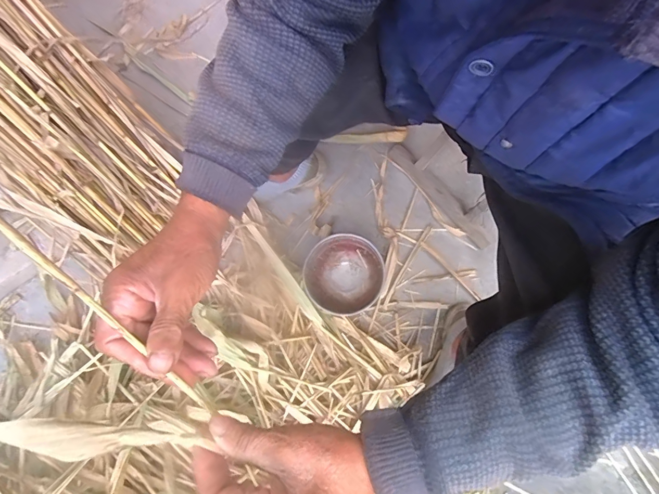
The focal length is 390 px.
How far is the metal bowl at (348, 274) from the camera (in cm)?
80.8
